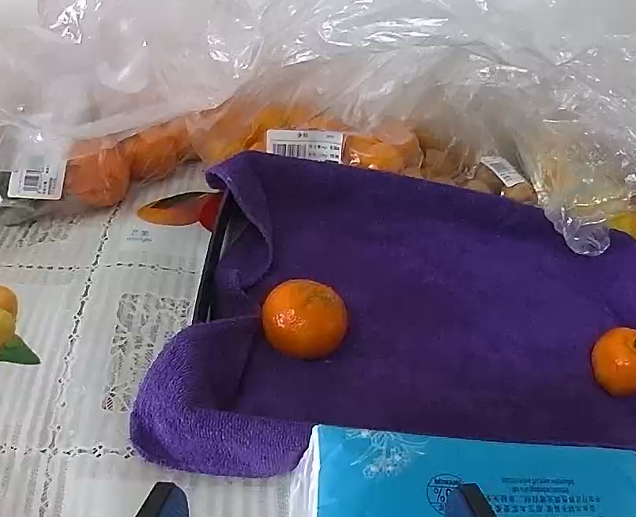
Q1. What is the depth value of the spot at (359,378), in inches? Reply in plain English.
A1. The spot at (359,378) sits 9.6 in from the camera.

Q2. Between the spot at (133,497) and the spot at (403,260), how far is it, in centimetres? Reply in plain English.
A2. The distance from the spot at (403,260) to the spot at (133,497) is 21.9 cm.

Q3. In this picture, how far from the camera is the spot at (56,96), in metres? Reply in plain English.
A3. The depth of the spot at (56,96) is 0.228 m.

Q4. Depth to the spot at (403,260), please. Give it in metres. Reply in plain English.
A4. The camera sees the spot at (403,260) at a depth of 0.320 m.

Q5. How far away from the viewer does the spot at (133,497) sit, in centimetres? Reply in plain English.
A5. The spot at (133,497) has a depth from the camera of 18.0 cm.

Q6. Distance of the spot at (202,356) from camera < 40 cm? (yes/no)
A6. yes

